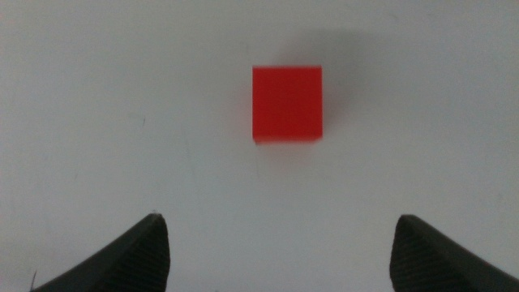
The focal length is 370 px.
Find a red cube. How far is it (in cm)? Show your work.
Location: (287, 86)
Opposite edges: (253, 104), (322, 103)
Size in the image = √((322 - 253)² + (104 - 103)²) = 69 px
Real size ≈ 4.8 cm
Distance from the camera = focal length · real size / size in the image = 370 · 4.8 / 69 = 25.7 cm
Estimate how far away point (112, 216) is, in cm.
30.4
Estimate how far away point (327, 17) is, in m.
0.31
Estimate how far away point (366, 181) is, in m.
0.30
